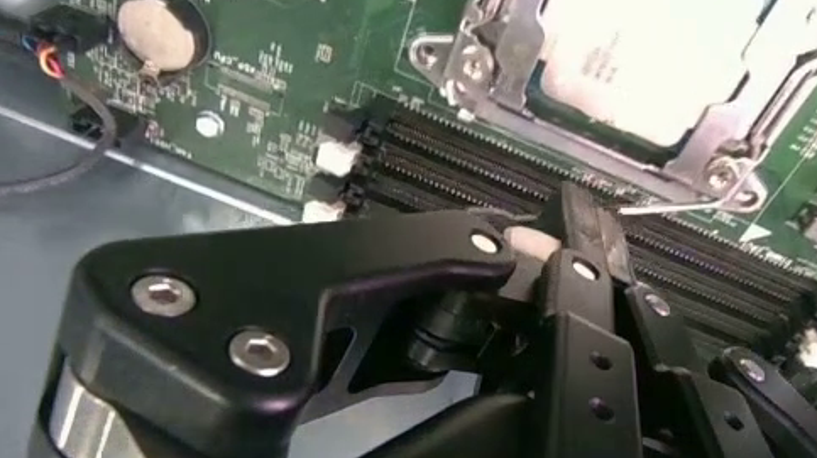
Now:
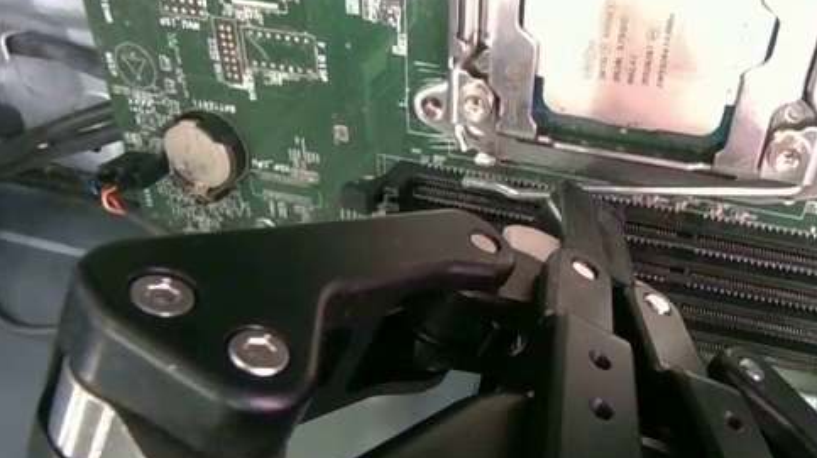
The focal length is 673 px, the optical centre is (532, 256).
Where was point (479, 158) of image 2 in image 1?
[461, 113]
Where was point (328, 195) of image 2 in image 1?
[291, 106]
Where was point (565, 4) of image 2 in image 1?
[586, 8]
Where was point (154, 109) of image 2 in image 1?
out of view
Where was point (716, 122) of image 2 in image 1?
[676, 138]
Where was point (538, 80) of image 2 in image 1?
[540, 63]
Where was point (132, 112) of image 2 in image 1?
out of view
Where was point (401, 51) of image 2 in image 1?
out of view
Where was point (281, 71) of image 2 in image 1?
out of view
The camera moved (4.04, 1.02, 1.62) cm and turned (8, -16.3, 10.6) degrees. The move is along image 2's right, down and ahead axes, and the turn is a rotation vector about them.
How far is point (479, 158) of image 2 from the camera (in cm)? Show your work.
Same point in image 1: (461, 113)
Lens distortion: small
Without the rotation = (461, 113) rotated by (-8, 16.3, -10.6) degrees = (636, 206)
Disparity in x = 636 - 479 = 157 px
Pixels from centre = 636 - 532 = 104 px
Depth = (focal length × move right - pixels from centre × move ahead) / disparity = (673 × 4.04 - 104 × 1.62) / 157 = (2718.92 - 168.48) / 157 = 2550.44 / 157 = 16.2 cm
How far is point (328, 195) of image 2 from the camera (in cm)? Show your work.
Same point in image 1: (291, 106)
Lens distortion: small
Without the rotation = (291, 106) rotated by (-8, 16.3, -10.6) degrees = (481, 234)
Disparity in x = 481 - 328 = 153 px
Pixels from centre = 481 - 532 = -51 px
Depth = (focal length × move right - pixels from centre × move ahead) / disparity = (673 × 4.04 - (-51) × 1.62) / 153 = (2718.92 - (-82.62)) / 153 = 2801.54 / 153 = 18.3 cm
